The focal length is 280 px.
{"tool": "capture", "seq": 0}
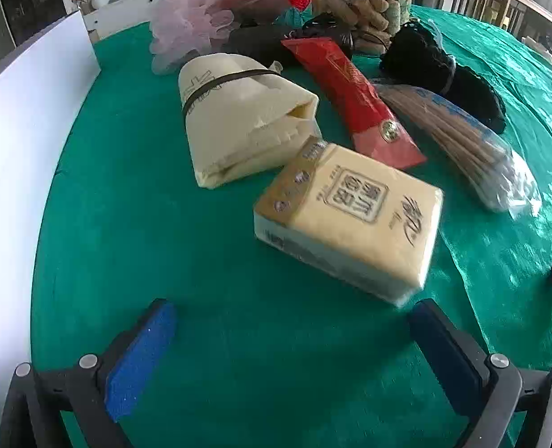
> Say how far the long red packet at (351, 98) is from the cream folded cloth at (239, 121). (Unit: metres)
About 0.068 m
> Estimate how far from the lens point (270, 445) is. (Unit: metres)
About 0.080 m
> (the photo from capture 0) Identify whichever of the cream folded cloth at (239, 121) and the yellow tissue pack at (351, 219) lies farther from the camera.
The cream folded cloth
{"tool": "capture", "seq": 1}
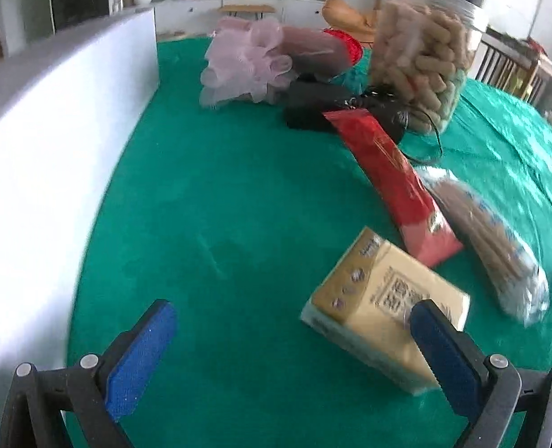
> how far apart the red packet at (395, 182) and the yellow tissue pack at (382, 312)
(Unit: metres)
About 0.089 m
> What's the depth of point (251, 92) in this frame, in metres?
About 0.219 m
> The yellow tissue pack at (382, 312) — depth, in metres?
About 0.107 m
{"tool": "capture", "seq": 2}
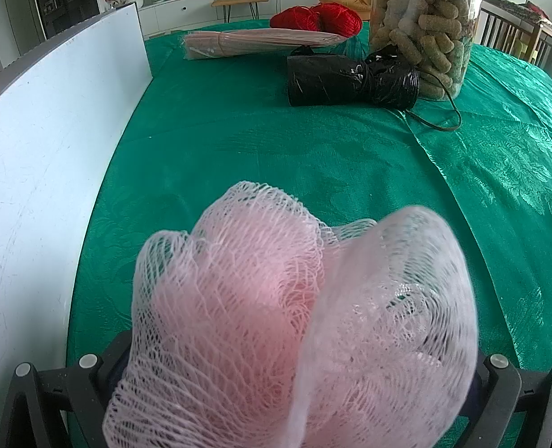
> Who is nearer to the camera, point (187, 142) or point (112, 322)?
Point (112, 322)
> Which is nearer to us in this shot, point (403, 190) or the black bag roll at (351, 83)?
Point (403, 190)
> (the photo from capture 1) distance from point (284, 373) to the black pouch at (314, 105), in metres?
About 0.186 m
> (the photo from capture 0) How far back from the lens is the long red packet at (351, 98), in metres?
About 0.146 m
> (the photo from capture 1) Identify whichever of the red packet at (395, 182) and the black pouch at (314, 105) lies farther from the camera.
The black pouch
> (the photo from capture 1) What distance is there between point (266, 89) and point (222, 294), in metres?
About 0.176 m
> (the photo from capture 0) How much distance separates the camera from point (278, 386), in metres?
About 0.093 m
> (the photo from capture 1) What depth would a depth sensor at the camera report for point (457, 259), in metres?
About 0.151 m
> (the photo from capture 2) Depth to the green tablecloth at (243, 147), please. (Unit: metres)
About 0.179 m
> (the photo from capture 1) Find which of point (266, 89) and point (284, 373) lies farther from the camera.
Point (266, 89)
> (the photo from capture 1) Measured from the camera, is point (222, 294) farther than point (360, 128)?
No
